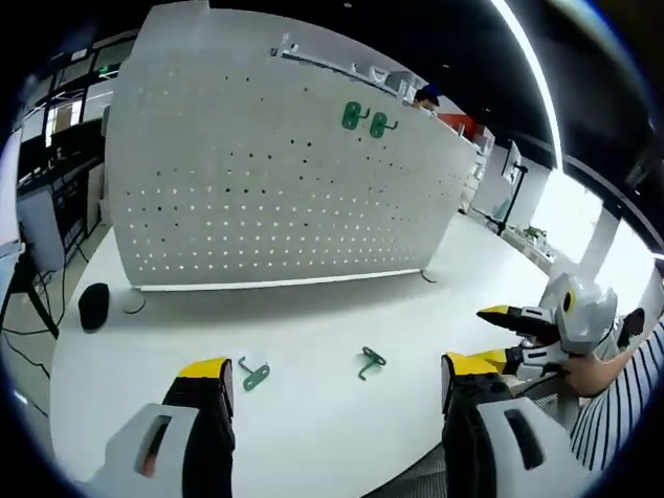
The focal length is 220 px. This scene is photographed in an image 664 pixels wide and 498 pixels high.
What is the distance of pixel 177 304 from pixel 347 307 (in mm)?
305

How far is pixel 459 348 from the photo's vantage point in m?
0.360

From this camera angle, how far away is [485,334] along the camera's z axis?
1.353ft

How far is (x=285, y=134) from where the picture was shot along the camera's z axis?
0.265 m

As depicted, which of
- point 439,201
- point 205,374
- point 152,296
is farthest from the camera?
point 439,201

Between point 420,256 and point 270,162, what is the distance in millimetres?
445

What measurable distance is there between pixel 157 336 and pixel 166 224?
0.164 metres

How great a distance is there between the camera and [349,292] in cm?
44.3

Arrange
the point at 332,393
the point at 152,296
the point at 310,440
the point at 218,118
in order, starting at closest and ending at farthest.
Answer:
the point at 310,440, the point at 218,118, the point at 332,393, the point at 152,296

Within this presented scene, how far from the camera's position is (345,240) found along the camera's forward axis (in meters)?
0.415

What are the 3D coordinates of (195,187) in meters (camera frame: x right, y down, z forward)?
(-0.184, -0.084, 0.250)

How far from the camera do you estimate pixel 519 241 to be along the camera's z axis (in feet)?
7.515

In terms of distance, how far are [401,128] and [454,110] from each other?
14.120ft

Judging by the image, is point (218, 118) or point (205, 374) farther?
point (218, 118)

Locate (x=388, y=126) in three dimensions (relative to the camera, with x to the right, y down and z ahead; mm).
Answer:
(90, -201, 314)

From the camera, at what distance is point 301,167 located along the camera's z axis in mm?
302

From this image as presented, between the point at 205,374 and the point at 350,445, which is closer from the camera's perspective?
the point at 205,374

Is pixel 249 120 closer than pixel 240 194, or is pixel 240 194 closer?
pixel 249 120

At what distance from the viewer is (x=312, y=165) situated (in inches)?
12.11

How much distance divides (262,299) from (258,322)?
5.3 cm

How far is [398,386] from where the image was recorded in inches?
10.72

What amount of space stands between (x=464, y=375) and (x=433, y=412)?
0.853 ft

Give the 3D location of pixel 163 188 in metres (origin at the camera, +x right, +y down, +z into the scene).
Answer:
(-0.226, -0.083, 0.228)
